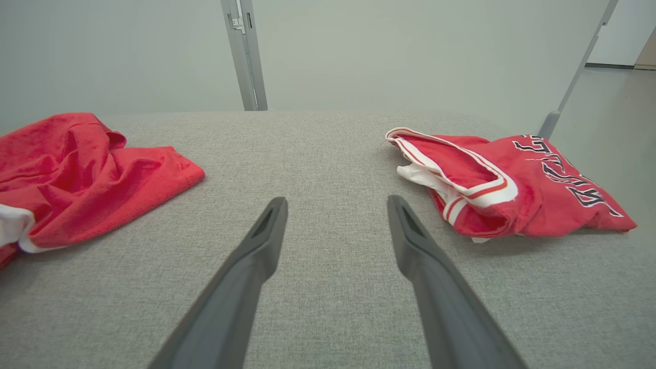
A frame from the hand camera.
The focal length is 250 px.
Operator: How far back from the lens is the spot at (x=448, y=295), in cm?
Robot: 6.4
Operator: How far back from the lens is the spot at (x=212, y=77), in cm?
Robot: 72.8
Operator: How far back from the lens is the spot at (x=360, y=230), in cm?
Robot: 22.1
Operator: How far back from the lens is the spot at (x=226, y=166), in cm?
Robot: 29.2
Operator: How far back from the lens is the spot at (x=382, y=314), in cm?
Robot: 17.1
